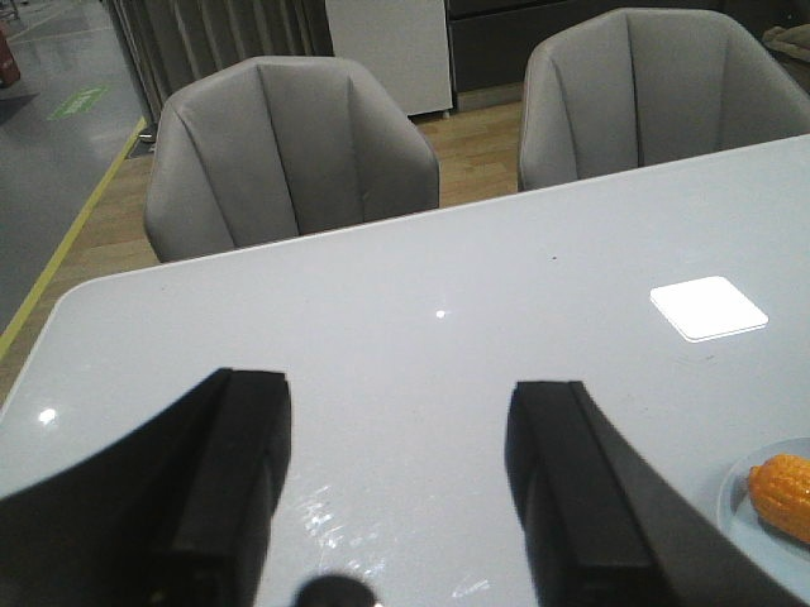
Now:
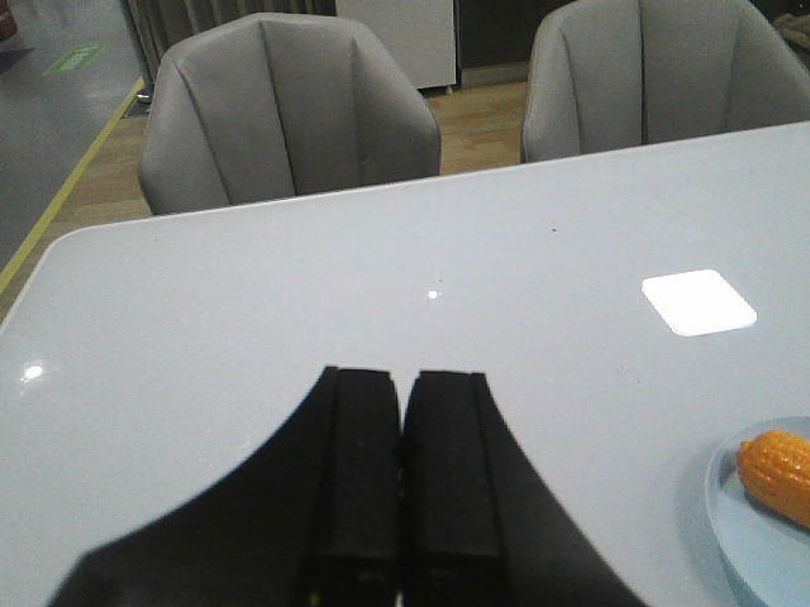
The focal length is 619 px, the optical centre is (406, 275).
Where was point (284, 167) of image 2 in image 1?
[286, 206]
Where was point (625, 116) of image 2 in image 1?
[620, 140]
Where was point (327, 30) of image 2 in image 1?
[323, 71]
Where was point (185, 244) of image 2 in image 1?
[193, 289]
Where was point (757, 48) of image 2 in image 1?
[746, 66]
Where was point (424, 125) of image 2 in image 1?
[422, 158]
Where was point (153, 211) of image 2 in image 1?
[160, 258]
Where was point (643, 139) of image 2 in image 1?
[639, 161]
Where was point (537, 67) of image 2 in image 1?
[530, 96]
